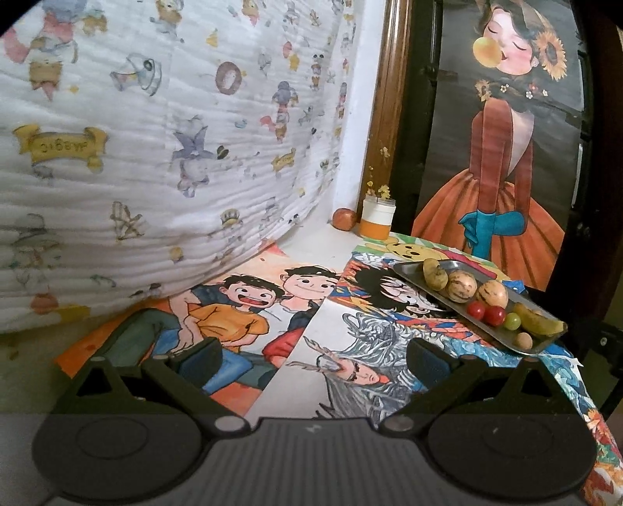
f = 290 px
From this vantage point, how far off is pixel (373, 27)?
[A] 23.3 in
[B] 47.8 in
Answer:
A
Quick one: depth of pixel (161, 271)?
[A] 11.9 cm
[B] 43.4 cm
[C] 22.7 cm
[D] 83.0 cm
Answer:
C
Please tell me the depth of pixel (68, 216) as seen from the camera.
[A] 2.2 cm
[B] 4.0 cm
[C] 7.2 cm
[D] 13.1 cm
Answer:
D
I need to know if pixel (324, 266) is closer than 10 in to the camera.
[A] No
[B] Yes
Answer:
A
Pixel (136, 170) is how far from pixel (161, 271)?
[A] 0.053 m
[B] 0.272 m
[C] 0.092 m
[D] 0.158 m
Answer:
C
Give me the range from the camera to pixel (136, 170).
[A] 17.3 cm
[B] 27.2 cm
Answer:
A
